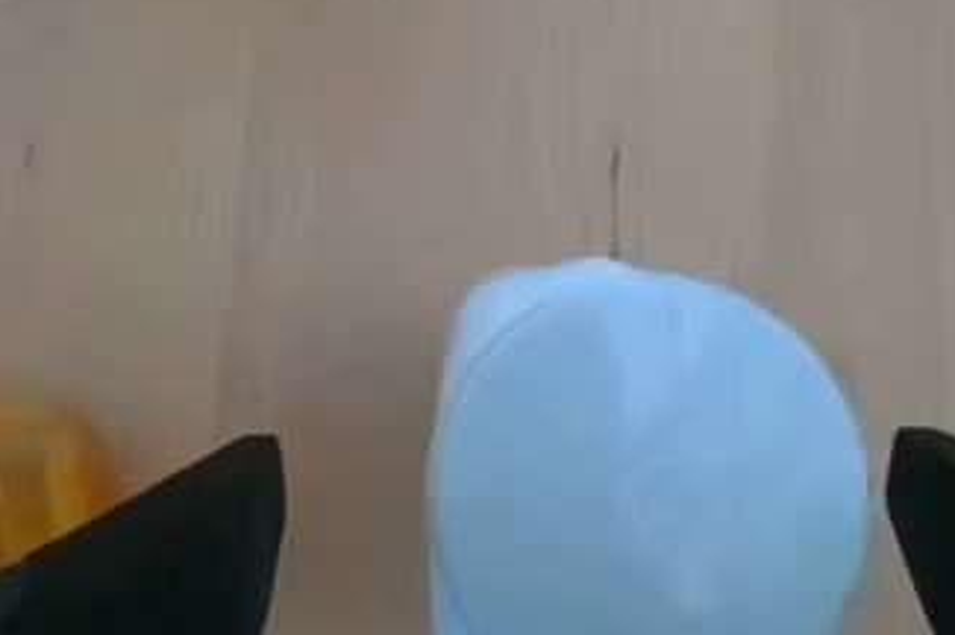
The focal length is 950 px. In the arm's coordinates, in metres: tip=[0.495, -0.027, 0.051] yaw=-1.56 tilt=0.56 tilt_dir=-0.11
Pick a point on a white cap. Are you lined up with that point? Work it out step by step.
White cap: pixel (647, 463)
Where the gripper would land: (606, 476)
Gap right in the image ≈ -0.001 m
Gap up in the image ≈ 0.000 m
Image right, in the arm's axes = (cos(yaw), sin(yaw)) = (cos(-1.56), sin(-1.56)) = (0.011, -1.000)
Image up, in the arm's axes = (-sin(yaw), cos(yaw)) = (1.000, 0.011)
Move = gap right × image right + gap up × image up = -0.001 × (0.011, -1.000) + 0.000 × (1.000, 0.011) = (0.000, 0.001) m
Target = tip + move = (0.495, -0.027) + (0.000, 0.001) = (0.495, -0.026) m
Length of the move = √(0.000² + 0.001²) = 0.001 m
Lined up (within 0.02 m)? 0.001 < 0.02, so yes
